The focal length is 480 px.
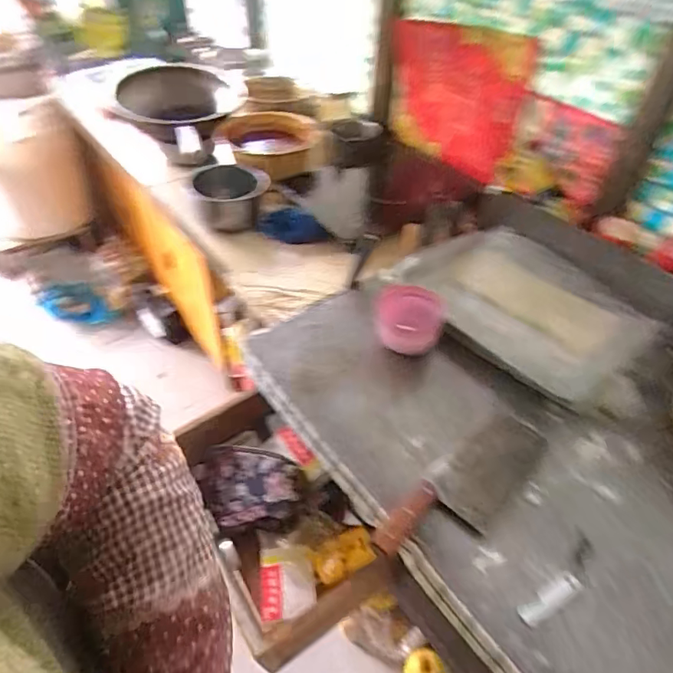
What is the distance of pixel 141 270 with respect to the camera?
6.416 ft

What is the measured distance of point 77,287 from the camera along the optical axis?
81.43 inches

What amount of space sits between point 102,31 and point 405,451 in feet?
6.572

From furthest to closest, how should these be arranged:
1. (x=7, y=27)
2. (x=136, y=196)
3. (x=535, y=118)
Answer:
(x=7, y=27) → (x=136, y=196) → (x=535, y=118)

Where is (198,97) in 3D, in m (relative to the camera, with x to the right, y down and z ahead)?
(-0.395, -0.681, 1.375)

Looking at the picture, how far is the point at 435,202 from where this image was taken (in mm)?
1088

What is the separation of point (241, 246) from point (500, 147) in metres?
0.671

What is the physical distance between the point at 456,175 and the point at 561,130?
234mm

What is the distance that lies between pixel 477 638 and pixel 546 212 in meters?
0.838

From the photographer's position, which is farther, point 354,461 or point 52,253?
point 52,253

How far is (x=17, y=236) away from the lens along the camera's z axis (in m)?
1.939

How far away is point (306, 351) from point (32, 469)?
60.0 cm

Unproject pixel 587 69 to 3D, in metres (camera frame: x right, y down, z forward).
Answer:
(0.487, -0.519, 0.936)

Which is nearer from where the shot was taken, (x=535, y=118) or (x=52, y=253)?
(x=535, y=118)

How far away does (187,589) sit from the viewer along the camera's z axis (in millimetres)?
310

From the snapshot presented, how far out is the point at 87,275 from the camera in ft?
6.656

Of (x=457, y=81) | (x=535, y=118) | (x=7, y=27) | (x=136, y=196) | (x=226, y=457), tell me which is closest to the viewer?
(x=226, y=457)

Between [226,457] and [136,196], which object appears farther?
[136,196]

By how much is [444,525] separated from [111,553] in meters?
0.414

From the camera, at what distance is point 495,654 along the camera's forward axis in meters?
0.520

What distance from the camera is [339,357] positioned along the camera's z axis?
0.818m

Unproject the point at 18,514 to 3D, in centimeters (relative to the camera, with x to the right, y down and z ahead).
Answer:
(-14.8, 8.3, 22.4)

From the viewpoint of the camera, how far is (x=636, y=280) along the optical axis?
0.829 metres
